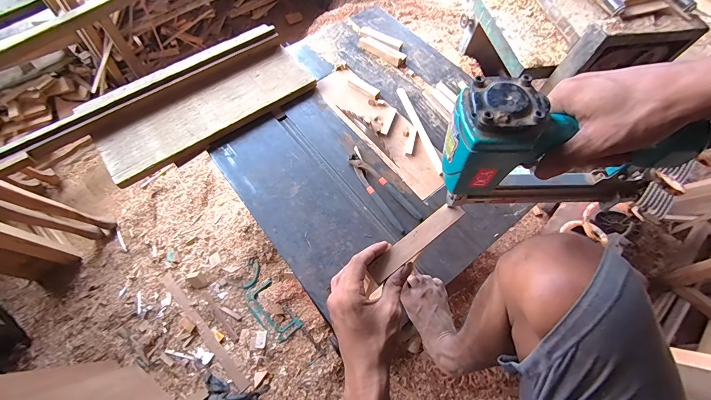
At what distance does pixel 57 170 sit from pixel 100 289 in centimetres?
71.1

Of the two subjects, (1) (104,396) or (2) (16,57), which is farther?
(2) (16,57)

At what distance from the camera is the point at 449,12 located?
231.0 centimetres

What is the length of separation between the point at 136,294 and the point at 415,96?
1300 millimetres

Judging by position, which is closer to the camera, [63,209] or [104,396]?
[104,396]

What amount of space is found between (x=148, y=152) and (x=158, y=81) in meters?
0.224

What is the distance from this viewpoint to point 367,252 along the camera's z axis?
13.69 inches

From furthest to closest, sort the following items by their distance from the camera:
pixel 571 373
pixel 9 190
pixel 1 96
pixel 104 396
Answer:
1. pixel 1 96
2. pixel 9 190
3. pixel 104 396
4. pixel 571 373

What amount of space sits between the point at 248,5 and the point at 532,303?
2369mm

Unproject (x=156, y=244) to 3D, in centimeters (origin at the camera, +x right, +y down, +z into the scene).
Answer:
(-86.2, 19.4, 139.7)

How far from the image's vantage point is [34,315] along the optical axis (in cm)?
134.5

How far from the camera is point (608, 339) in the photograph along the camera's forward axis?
0.853 ft

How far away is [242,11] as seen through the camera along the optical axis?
2.038 meters

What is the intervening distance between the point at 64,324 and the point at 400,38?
5.439 ft

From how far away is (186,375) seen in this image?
119.0 cm

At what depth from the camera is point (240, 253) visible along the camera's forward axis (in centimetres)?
129.0

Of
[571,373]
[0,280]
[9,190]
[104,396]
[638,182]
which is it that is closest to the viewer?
[571,373]

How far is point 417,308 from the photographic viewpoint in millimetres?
607

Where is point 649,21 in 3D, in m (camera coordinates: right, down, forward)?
(0.943, -0.571, 1.035)

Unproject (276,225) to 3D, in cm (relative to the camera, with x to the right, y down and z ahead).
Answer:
(-17.2, 5.6, 70.7)

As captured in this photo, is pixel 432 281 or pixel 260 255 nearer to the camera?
pixel 432 281

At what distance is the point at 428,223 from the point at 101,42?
2010 mm

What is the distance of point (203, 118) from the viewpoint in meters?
0.804
